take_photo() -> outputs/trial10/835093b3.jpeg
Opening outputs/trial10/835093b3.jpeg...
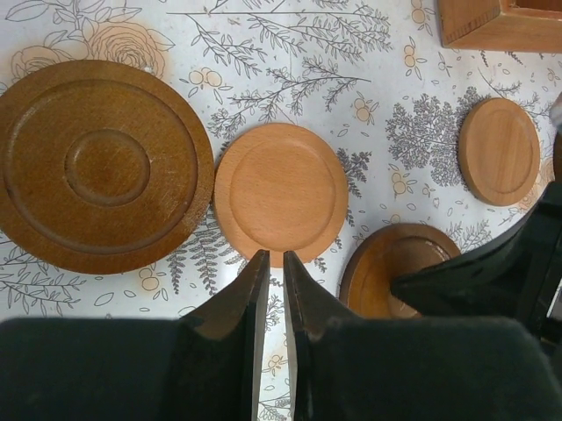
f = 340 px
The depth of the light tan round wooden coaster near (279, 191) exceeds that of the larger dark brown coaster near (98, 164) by 1.4 inches.
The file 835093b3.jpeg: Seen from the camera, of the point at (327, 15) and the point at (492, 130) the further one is the point at (492, 130).
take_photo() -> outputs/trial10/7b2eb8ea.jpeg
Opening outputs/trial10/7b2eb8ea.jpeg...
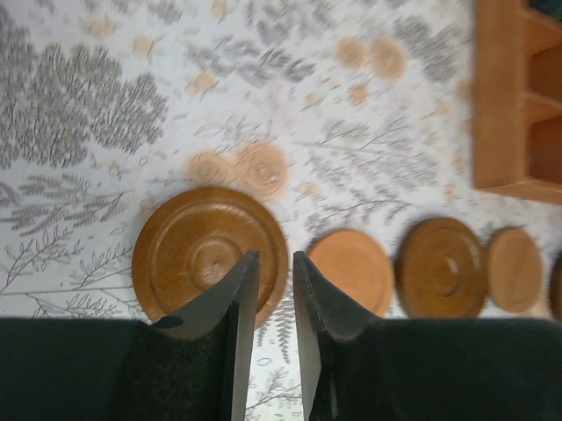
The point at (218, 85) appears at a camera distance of 10.1 inches.
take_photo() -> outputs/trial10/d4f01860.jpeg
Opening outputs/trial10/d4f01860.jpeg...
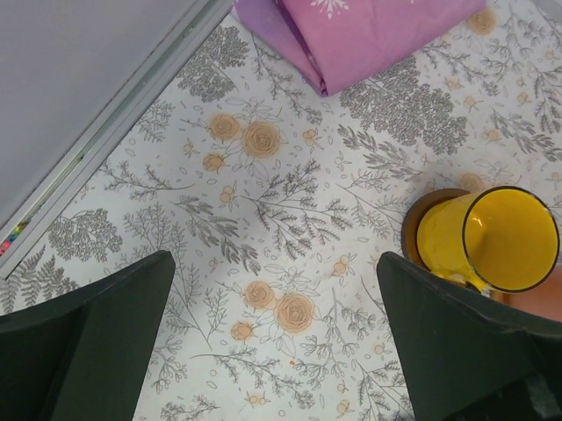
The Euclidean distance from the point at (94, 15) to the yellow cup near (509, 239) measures 16.2 inches.
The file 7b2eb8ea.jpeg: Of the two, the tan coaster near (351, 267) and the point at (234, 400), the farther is the tan coaster near (351, 267).
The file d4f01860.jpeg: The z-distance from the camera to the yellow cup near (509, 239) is 12.9 inches.
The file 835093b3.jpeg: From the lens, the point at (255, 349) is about 3.4 inches away.
